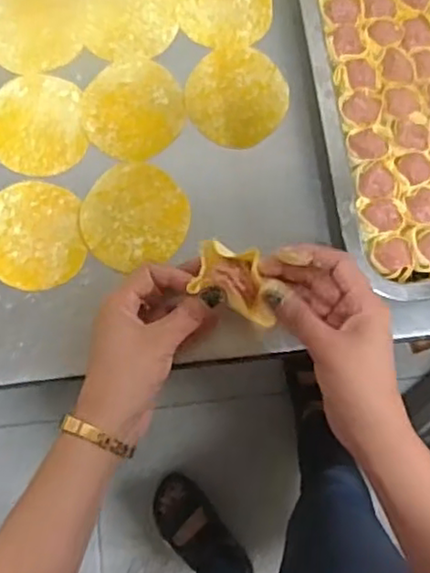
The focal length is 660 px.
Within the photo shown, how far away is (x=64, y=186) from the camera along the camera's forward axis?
0.509 m

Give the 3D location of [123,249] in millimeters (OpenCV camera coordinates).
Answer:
(-70, -30, 505)

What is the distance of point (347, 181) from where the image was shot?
0.466m

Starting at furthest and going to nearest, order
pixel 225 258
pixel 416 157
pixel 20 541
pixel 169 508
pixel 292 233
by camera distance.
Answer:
pixel 169 508 > pixel 292 233 > pixel 416 157 > pixel 225 258 > pixel 20 541

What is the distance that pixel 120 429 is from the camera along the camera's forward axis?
0.411 metres

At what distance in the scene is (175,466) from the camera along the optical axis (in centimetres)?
129.6

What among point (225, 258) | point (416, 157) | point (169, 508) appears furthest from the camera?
point (169, 508)

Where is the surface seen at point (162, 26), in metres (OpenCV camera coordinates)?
(-0.043, -0.214, 0.528)

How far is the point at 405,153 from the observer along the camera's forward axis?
493 mm

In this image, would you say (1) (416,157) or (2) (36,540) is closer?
(2) (36,540)

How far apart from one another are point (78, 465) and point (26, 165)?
0.242 metres

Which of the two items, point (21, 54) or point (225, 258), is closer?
point (225, 258)

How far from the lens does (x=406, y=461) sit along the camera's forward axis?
1.255 ft

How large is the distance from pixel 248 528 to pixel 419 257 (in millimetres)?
906

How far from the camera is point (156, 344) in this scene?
0.423 meters

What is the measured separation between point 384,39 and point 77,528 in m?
0.409

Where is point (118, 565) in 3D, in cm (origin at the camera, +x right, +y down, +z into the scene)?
(-17.6, 50.3, 123.5)

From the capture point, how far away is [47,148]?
511mm

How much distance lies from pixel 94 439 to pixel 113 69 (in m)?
0.293

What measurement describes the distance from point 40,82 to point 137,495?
93.4cm

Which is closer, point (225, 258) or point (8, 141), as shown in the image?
point (225, 258)

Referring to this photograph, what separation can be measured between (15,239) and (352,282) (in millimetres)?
257

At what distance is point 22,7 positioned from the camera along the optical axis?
1.729ft
